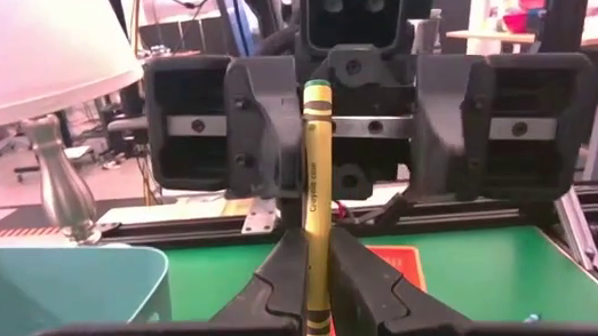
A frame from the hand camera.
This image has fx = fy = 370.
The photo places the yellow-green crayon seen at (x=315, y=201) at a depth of one hundred one millimetres.
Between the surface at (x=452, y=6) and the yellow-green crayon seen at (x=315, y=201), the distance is four thousand one hundred ninety-five millimetres.
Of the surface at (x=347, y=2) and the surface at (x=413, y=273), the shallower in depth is the surface at (x=347, y=2).
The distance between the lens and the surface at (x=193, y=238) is five hundred ninety millimetres.
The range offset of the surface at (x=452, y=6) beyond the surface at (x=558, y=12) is three thousand two hundred thirty-seven millimetres.
